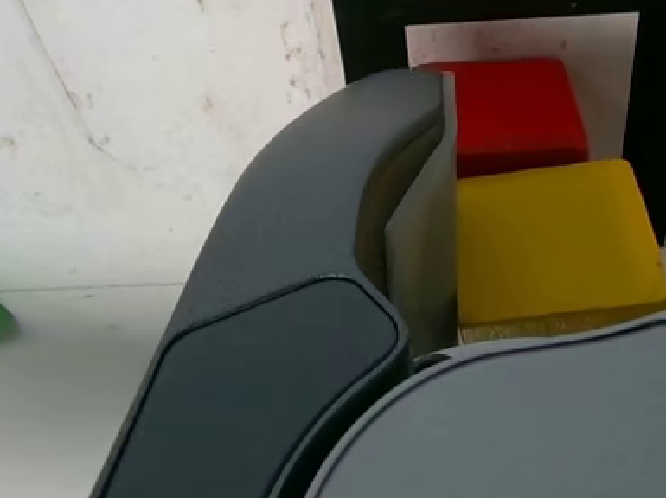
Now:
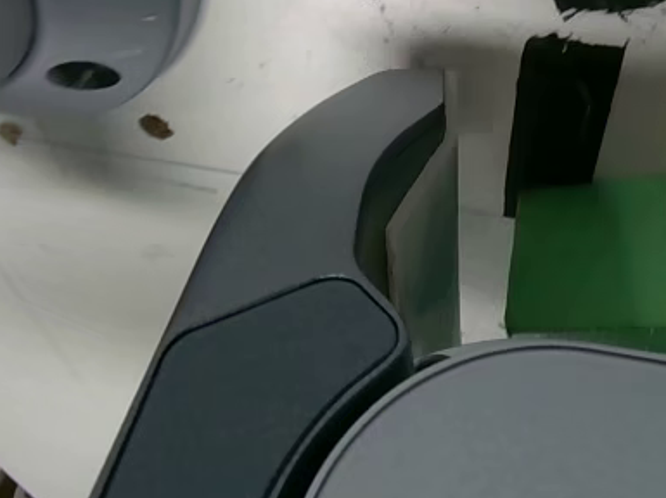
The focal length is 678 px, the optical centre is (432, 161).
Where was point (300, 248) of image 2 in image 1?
on the gripper
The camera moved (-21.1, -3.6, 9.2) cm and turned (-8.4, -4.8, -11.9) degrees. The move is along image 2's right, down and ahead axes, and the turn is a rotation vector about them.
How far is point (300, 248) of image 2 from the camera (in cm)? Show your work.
In image 1: it moves with the camera, so can't triangulate
Depth ≈ 7.9 cm
